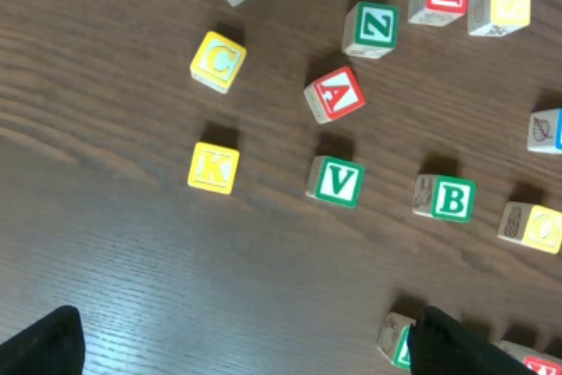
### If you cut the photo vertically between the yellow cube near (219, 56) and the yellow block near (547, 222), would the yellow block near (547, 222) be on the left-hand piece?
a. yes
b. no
b

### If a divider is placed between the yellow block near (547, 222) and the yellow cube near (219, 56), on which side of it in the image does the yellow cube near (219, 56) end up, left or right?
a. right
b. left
b

